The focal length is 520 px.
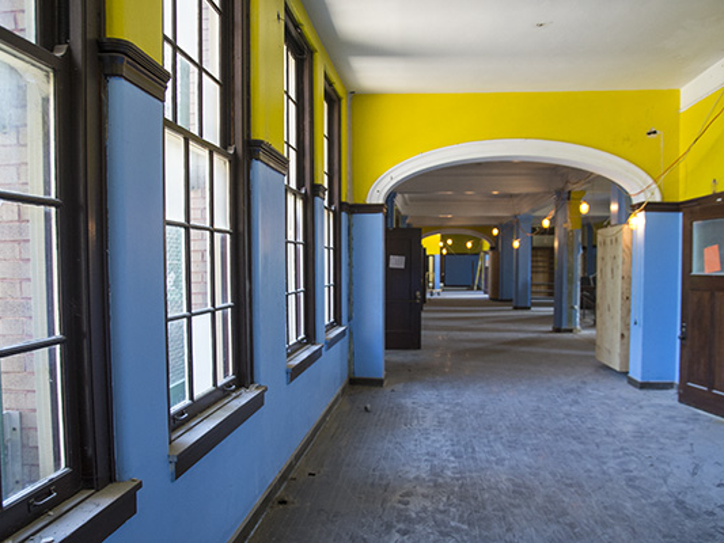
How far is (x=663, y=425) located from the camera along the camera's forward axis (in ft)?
15.9

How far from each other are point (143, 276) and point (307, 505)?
6.76 feet

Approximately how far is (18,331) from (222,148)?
1.53 metres

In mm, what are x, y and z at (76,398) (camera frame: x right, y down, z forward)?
(-861, 384, 1586)

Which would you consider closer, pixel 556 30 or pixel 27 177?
pixel 27 177

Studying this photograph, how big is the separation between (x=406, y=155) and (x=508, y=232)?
1441cm

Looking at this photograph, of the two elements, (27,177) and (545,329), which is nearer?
(27,177)

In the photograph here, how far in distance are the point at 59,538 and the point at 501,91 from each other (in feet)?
19.6

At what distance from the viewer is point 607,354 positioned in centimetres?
723

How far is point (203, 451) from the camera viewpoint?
220cm

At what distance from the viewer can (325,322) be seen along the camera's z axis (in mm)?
5266

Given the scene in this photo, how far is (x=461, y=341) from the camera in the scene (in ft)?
32.6

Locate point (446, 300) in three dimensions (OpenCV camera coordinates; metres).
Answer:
(3.38, 1.17, 20.90)

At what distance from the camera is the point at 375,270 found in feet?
20.6

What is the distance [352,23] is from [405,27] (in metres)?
0.45

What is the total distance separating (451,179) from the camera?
11.6 metres

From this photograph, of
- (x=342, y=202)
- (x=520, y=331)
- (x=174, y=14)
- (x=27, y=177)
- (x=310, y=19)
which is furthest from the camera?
(x=520, y=331)

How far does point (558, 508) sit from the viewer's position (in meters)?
3.19

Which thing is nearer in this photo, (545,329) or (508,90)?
(508,90)

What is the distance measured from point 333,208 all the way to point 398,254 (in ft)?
10.5

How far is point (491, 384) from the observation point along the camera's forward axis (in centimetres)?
647

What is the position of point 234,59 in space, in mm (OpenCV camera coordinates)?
(-689, -1149, 2829)

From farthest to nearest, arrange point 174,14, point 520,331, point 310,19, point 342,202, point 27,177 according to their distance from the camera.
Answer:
point 520,331 > point 342,202 > point 310,19 > point 174,14 > point 27,177
